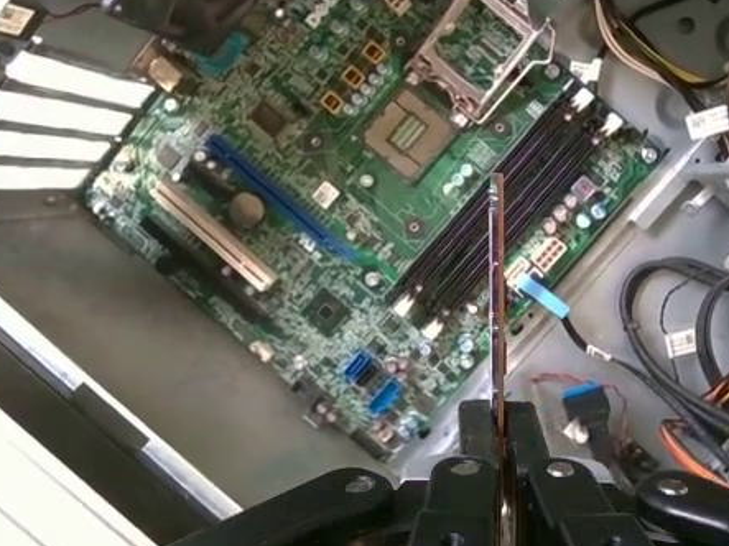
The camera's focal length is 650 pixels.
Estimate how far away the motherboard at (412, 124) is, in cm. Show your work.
True span ~ 24.9 cm
Edges: (231, 333), (520, 2)
Span in pixels = sqrt((520 - 231)**2 + (333 - 2)**2) = 439 px
Depth = focal length * true span / span in pixels = 650 * 24.9 / 439 = 36.9 cm
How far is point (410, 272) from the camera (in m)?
0.369
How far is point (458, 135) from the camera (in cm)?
36.9
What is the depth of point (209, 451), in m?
0.281
